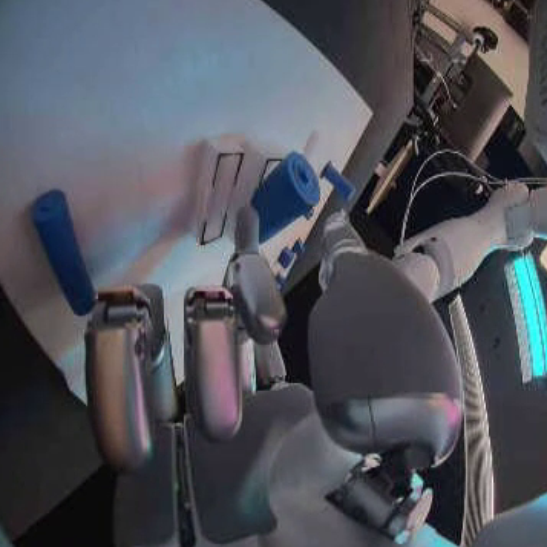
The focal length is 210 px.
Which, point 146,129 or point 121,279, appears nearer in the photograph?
point 146,129

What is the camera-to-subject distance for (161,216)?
0.109m

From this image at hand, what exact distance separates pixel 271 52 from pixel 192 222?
0.323ft

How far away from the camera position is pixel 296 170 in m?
0.118

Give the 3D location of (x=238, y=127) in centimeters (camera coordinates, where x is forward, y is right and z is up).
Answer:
(11.1, -2.2, 6.9)

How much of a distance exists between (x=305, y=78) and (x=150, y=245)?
138mm

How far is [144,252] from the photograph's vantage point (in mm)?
112

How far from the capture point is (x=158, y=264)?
0.128 meters

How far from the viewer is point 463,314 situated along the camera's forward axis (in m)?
2.060

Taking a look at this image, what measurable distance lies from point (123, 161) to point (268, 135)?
96 millimetres

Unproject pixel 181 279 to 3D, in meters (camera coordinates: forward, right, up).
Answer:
(0.160, -0.075, -0.004)

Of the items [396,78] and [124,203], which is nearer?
[124,203]

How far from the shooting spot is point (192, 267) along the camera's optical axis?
0.161 m

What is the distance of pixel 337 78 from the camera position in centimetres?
14.5

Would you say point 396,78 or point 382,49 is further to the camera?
point 396,78

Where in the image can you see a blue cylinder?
(62,250)

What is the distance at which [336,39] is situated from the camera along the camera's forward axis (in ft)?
0.366

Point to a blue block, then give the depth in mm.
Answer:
(290,193), 119 mm
